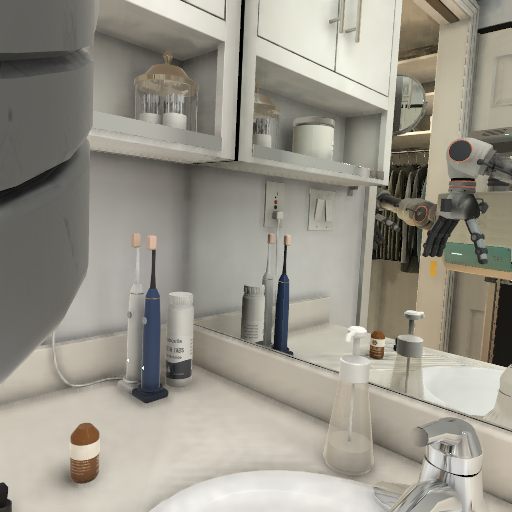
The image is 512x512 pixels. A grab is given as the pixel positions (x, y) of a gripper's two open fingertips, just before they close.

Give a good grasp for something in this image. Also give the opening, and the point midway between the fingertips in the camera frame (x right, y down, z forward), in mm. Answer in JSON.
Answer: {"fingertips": [[53, 458], [115, 448]], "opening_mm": 68, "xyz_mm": [-198, 228, 506]}

